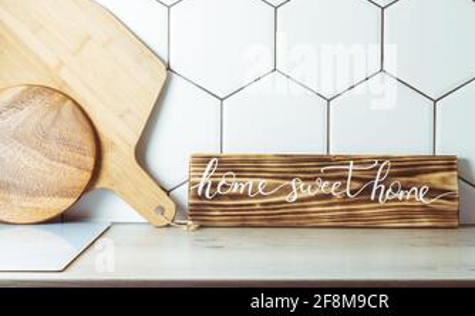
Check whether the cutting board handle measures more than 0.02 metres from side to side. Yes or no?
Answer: Yes.
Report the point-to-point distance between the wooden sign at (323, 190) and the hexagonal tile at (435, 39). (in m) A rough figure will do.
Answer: ~0.2 metres.
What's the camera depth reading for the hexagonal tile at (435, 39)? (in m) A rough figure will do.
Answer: ~1.3 metres.
